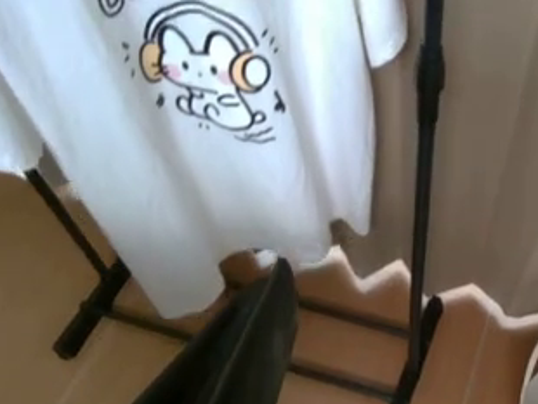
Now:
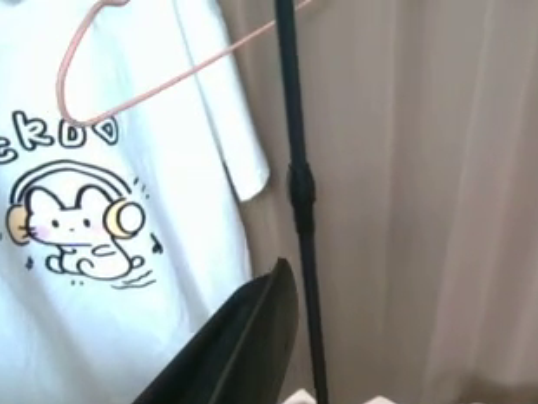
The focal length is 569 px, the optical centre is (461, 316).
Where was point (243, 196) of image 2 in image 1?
[375, 61]
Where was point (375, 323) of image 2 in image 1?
[484, 213]
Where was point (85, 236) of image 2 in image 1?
[212, 83]
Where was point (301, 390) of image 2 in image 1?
[398, 261]
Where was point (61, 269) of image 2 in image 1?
[190, 110]
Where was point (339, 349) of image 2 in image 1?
[443, 232]
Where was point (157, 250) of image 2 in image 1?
[279, 108]
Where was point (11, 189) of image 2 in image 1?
[145, 25]
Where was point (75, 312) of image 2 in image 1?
[200, 154]
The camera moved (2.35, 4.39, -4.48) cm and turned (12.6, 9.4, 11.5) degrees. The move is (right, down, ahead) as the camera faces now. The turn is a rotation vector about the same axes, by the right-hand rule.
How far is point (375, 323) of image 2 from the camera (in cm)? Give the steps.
In image 1: (484, 213)
Lens distortion: small
With the camera's turn undone = (484, 213) rotated by (-12.6, -9.4, -11.5) degrees = (382, 345)
Parallax in y = 345 − 323 = 22 px
Pixels from centre = 345 − 316 = 29 px
Depth = (focal length × move down − pixels from centre × move ahead) ÷ parallax = (569 × 4.39 − 29 × (-4.48)) ÷ 22 = (2497.91 − (-129.92)) ÷ 22 = 2627.83 ÷ 22 = 119.4 cm
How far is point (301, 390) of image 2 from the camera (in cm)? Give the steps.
In image 1: (398, 261)
Lens distortion: small
With the camera's turn undone = (398, 261) rotated by (-12.6, -9.4, -11.5) degrees = (303, 410)
Parallax in y = 410 − 390 = 20 px
Pixels from centre = 410 − 316 = 94 px
Depth = (focal length × move down − pixels from centre × move ahead) ÷ parallax = (569 × 4.39 − 94 × (-4.48)) ÷ 20 = (2497.91 − (-421.12)) ÷ 20 = 2919.03 ÷ 20 = 146.0 cm
